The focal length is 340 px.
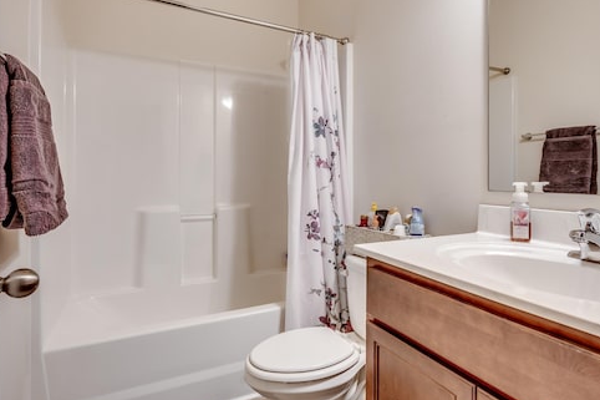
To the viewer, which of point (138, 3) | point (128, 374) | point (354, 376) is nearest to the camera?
point (354, 376)

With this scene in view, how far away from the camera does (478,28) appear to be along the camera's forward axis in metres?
1.16

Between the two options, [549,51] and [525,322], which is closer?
[525,322]

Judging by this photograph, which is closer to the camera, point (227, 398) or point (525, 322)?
point (525, 322)

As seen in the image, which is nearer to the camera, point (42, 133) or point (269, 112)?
point (42, 133)

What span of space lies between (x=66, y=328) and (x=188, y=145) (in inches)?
45.8

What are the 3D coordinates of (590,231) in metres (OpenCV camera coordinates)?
(0.69, 0.07, 0.80)

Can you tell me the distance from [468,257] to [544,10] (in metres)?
0.80

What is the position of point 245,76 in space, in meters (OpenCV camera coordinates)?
(-0.37, -0.86, 2.34)

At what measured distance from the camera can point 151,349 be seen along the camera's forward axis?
150 cm

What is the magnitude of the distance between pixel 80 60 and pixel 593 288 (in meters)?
2.43

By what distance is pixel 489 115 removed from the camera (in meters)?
1.15

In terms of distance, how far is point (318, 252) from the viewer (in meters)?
1.71

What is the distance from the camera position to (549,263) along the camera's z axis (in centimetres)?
83

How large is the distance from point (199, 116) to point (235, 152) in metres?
0.33

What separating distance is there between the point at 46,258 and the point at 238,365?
0.96 m

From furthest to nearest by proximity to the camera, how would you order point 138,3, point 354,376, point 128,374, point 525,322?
1. point 138,3
2. point 128,374
3. point 354,376
4. point 525,322

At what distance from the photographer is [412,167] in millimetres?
1477

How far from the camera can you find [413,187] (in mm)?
1477

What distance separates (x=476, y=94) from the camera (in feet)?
3.90

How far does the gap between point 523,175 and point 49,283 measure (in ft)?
6.20

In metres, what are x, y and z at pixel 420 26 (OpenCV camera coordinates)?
(0.51, -0.74, 1.41)

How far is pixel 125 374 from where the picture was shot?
147 centimetres
